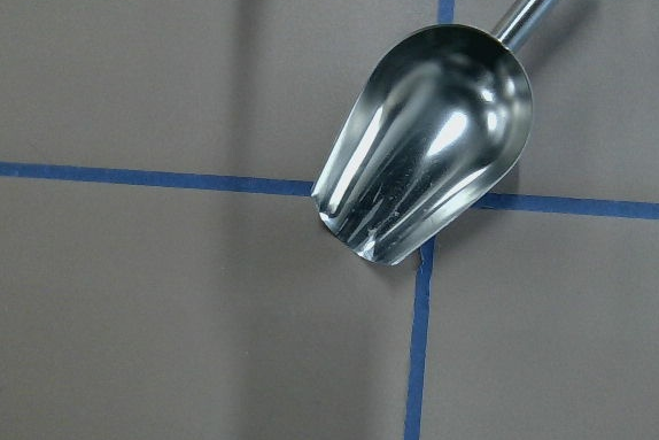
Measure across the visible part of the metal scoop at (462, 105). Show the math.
Physical span: about 9.4 cm
Endpoints: (381, 60), (526, 142)
Span in pixels = sqrt((526 - 381)^2 + (142 - 60)^2) = 167 px
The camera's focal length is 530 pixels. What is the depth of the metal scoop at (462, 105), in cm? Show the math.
Depth = focal length * physical span / span in pixels = 530 * 9.4 / 167 = 29.8 cm
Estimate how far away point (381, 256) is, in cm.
32.7
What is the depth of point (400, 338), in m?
0.339
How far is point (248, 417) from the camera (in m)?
0.349
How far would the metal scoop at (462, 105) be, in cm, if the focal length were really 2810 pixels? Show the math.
Depth = focal length * physical span / span in pixels = 2810 * 9.4 / 167 = 158.2 cm
